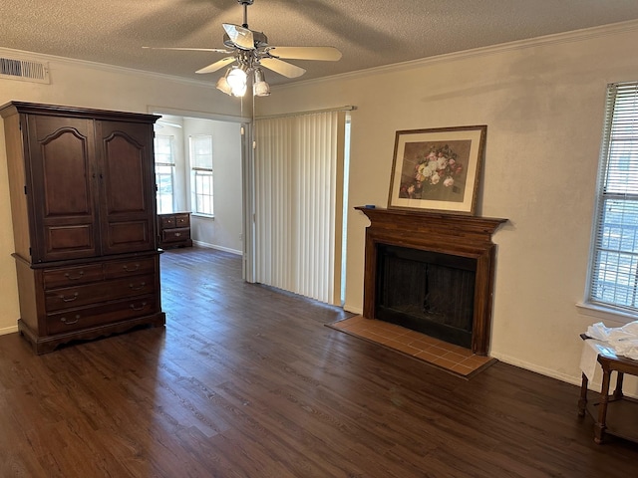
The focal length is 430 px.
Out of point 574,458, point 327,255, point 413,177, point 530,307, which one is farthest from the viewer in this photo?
point 327,255

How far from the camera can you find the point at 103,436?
251 cm

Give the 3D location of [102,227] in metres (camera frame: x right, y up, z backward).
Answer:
(-1.94, 0.10, -3.87)

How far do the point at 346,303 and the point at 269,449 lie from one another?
2.60 meters

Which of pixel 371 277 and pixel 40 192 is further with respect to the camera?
pixel 371 277

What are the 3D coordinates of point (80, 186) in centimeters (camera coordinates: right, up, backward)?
(-206, 45, -373)

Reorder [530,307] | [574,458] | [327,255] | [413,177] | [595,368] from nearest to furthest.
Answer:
[574,458] < [595,368] < [530,307] < [413,177] < [327,255]

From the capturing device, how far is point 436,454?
2.41 meters

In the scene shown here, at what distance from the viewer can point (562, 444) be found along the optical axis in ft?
8.26

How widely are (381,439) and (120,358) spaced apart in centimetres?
225

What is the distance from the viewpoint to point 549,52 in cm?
321

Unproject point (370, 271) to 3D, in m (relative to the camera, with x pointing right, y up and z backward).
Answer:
(0.54, -0.34, -4.55)

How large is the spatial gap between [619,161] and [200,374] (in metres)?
3.38

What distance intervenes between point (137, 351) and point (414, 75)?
3.51 m

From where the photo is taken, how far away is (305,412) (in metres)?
2.80

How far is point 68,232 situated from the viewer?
12.2 feet

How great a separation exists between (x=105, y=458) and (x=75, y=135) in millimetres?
2615

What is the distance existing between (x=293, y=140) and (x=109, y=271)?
2.53 meters

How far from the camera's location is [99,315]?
3926 millimetres

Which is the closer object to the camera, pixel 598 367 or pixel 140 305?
pixel 598 367

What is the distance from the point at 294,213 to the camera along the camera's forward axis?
535cm

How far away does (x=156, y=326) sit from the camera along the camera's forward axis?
4.29m

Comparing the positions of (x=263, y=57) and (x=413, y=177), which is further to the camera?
(x=413, y=177)
